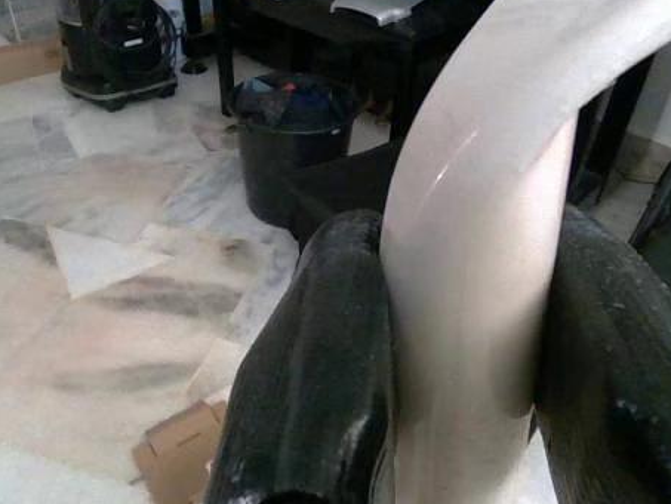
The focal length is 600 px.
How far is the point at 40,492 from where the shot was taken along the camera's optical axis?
35.19 inches

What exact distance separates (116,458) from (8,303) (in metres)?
0.424

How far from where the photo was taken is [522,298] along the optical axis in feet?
0.225

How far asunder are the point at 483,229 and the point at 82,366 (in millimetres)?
1101

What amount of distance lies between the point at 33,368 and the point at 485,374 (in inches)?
44.19

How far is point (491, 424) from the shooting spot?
8.0 centimetres

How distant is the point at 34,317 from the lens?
113.1 cm

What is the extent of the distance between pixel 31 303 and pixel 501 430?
123.4cm

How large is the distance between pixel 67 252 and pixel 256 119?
0.486 m

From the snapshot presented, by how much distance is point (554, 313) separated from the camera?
7.2 cm

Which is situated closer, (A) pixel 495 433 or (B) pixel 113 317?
(A) pixel 495 433

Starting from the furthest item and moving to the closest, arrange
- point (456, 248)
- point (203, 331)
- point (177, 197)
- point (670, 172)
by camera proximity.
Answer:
1. point (177, 197)
2. point (203, 331)
3. point (670, 172)
4. point (456, 248)

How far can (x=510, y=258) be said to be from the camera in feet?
0.215

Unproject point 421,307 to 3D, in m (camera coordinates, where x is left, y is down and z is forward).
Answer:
(-0.010, 0.006, 0.071)

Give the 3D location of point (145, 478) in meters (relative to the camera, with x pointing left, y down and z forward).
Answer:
(0.276, 0.329, 0.909)

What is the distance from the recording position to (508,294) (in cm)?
6.7

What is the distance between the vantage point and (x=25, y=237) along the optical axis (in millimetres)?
1303

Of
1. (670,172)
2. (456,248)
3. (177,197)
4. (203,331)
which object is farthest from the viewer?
(177,197)

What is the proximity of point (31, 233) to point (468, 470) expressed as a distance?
1405 millimetres

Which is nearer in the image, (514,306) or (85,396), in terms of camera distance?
(514,306)

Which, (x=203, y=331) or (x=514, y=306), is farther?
(x=203, y=331)

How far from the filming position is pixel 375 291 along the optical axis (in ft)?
0.233

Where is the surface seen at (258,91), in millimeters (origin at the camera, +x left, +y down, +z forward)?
(167, -356, 1297)
